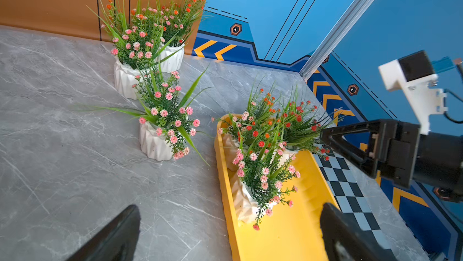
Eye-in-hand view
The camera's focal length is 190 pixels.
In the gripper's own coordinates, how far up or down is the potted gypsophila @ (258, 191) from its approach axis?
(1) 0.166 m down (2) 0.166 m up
1
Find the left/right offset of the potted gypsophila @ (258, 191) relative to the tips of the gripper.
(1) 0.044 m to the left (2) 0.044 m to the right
2
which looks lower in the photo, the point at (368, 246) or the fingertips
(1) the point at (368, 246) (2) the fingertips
1
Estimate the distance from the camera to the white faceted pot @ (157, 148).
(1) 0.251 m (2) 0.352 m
2
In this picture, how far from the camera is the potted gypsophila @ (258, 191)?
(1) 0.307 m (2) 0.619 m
1
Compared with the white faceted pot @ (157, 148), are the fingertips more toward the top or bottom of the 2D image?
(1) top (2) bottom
2
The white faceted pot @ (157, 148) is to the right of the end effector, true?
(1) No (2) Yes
1
